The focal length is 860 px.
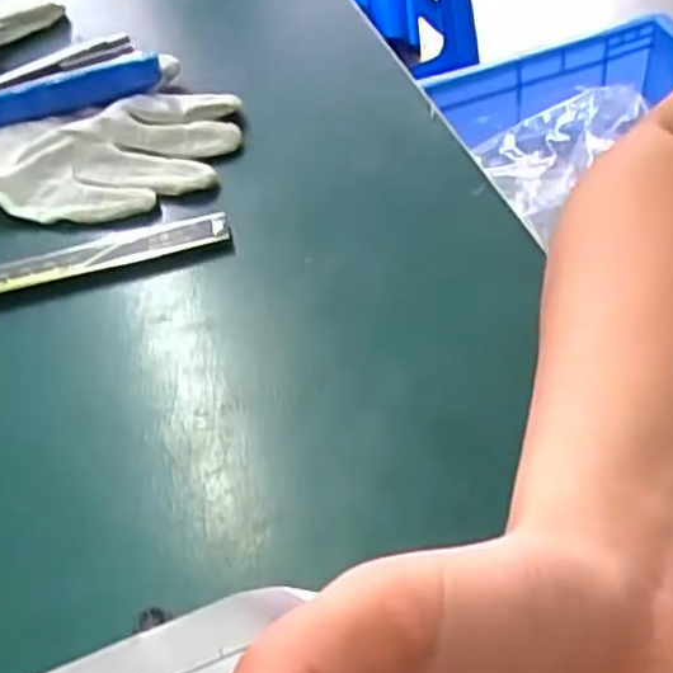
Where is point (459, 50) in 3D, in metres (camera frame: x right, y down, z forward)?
(0.227, -0.532, 1.569)

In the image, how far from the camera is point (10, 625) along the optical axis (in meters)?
0.28

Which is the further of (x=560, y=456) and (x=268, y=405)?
(x=268, y=405)

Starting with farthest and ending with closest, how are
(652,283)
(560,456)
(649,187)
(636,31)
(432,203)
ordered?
1. (636,31)
2. (432,203)
3. (649,187)
4. (652,283)
5. (560,456)

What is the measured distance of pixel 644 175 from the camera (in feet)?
0.98

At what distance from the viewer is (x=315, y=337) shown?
0.34 meters

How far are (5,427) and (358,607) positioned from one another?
20.6cm

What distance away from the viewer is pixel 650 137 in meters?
0.31

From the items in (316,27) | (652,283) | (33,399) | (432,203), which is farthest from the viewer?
(316,27)

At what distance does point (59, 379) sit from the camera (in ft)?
1.10

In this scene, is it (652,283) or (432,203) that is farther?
(432,203)

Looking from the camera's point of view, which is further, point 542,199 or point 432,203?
point 542,199

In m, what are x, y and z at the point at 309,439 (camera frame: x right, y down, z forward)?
(-0.010, 0.036, 0.307)

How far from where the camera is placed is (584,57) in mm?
831

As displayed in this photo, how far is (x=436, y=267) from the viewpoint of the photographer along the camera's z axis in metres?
0.35

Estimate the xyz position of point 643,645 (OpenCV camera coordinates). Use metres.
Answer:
(0.062, 0.063, 0.177)

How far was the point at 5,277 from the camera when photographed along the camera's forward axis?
36.2 centimetres

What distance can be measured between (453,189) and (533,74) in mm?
509

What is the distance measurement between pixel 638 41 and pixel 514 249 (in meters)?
0.59

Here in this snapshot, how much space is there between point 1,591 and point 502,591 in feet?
0.61

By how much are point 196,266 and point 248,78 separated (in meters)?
0.15

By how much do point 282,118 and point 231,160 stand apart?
45 millimetres

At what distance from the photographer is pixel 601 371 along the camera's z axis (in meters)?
0.24
